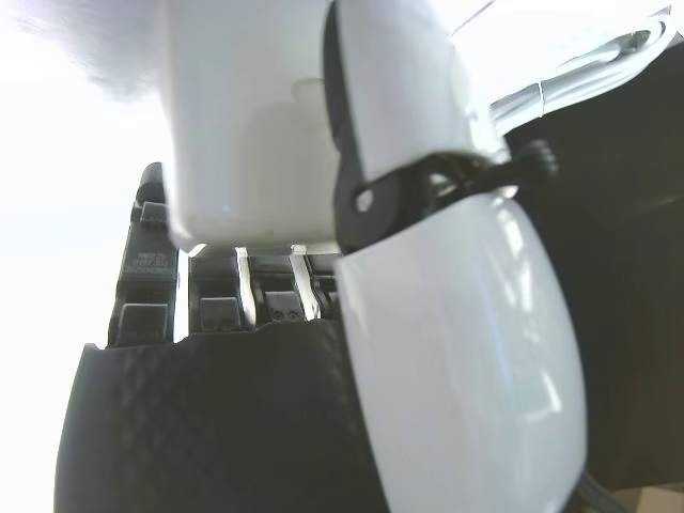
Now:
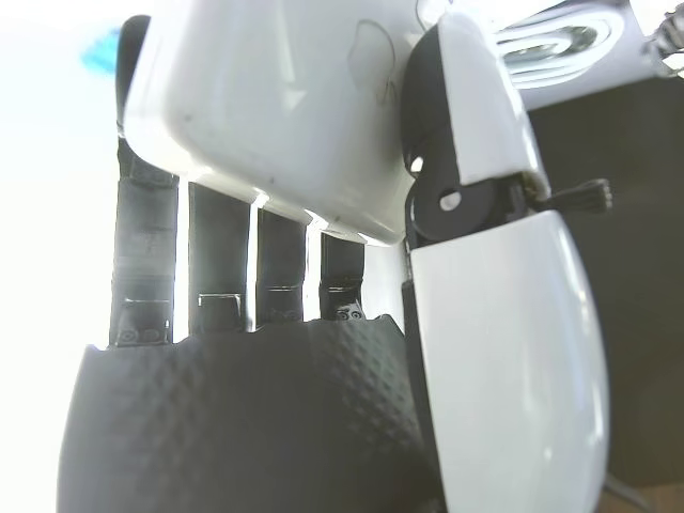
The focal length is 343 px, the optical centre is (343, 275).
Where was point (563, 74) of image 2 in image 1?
[619, 78]
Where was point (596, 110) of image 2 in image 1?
[669, 70]
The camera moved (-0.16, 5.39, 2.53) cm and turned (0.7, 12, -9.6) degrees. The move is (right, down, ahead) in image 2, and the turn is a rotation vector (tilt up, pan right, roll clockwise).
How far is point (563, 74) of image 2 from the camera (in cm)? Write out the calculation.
Match in image 1: (619, 78)
Lens distortion: too large to triangulate
Depth ≈ 29.2 cm
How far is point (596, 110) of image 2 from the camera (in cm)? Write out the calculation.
Match in image 1: (669, 70)
Lens distortion: too large to triangulate
Depth ≈ 57.5 cm
